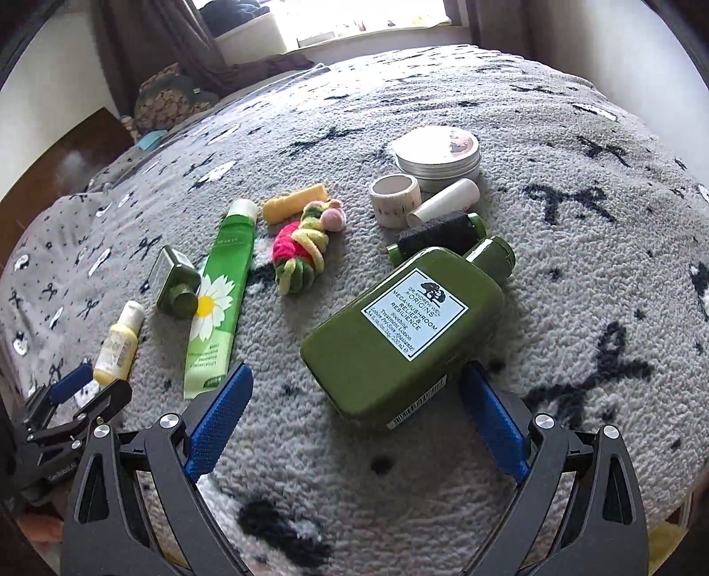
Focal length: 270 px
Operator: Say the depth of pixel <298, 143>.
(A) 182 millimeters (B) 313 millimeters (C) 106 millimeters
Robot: B
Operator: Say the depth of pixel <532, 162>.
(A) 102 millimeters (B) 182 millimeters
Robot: B
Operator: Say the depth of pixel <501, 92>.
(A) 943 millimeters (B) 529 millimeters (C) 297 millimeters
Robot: C
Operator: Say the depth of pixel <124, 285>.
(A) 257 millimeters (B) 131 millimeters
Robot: A
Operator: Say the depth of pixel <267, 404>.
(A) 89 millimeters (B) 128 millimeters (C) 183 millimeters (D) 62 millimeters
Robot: B
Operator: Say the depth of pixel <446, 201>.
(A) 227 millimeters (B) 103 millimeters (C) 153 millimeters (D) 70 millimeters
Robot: C
